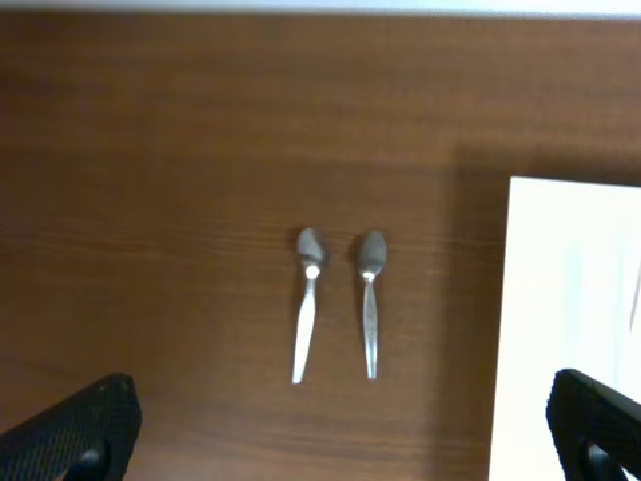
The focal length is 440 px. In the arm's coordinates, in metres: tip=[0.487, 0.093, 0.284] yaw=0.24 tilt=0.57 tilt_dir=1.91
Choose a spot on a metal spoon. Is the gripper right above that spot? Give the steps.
Metal spoon: at (374, 247)
Going straight down, the gripper lands at: (366, 317)
Gap right in the picture ≈ 0.008 m
Gap up in the picture ≈ 0.061 m
Picture right, in the arm's axes = (cos(yaw), sin(yaw)) = (cos(0.24), sin(0.24)) = (0.971, 0.238)
Picture up, in the arm's axes = (-sin(yaw), cos(yaw)) = (-0.238, 0.971)
Move = gap right × picture right + gap up × picture up = 0.008 × (0.971, 0.238) + 0.061 × (-0.238, 0.971) = (-0.007, 0.061) m
Target = tip + move = (0.487, 0.093) + (-0.007, 0.061) = (0.480, 0.154) m
Length of the move = √((-0.007)² + 0.061²) = 0.061 m
Lined up (within 0.02 m)? 0.061 ≥ 0.02, so no
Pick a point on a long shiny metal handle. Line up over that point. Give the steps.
Long shiny metal handle: at (309, 305)
Going straight down, the gripper lands at: (366, 317)
Gap right in the picture ≈ -0.051 m
Gap up in the picture ≈ 0.009 m
Picture right, in the arm's axes = (cos(yaw), sin(yaw)) = (cos(0.24), sin(0.24)) = (0.971, 0.238)
Picture up, in the arm's axes = (-sin(yaw), cos(yaw)) = (-0.238, 0.971)
Move = gap right × picture right + gap up × picture up = -0.051 × (0.971, 0.238) + 0.009 × (-0.238, 0.971) = (-0.052, -0.003) m
Target = tip + move = (0.487, 0.093) + (-0.052, -0.003) = (0.435, 0.090) m
Length of the move = √((-0.052)² + (-0.003)²) = 0.052 m
Lined up to begin with (within 0.02 m)? 0.052 ≥ 0.02, so no
